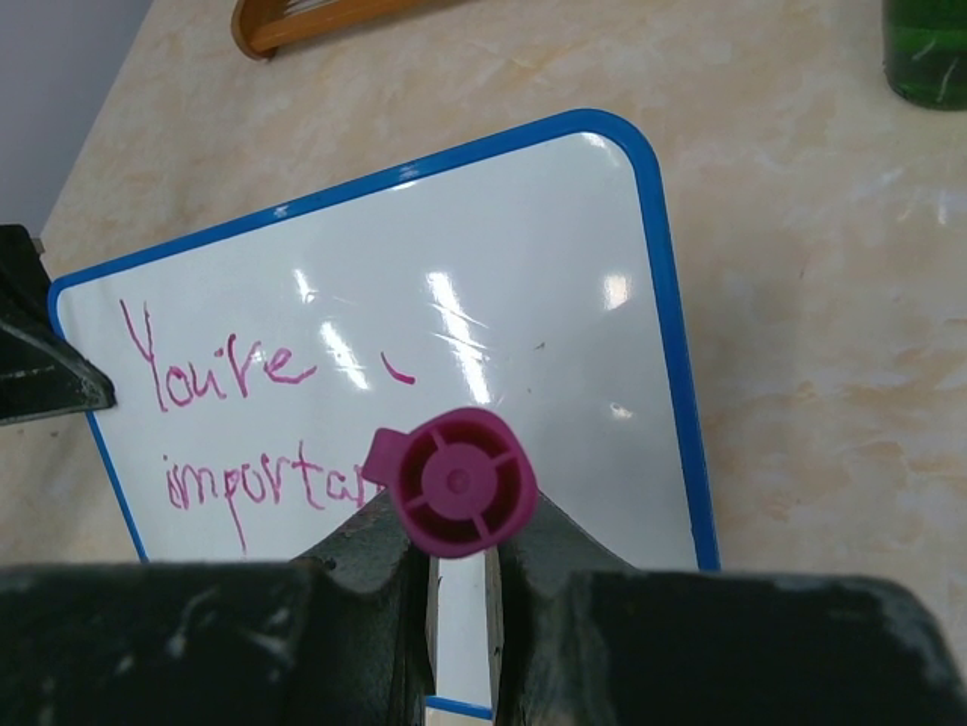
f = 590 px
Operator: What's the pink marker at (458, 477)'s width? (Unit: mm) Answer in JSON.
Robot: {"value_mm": 17}
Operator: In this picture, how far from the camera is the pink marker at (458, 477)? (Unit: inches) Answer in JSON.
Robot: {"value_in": 2.9}
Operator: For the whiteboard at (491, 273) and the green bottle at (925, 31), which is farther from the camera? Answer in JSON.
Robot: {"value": "green bottle"}
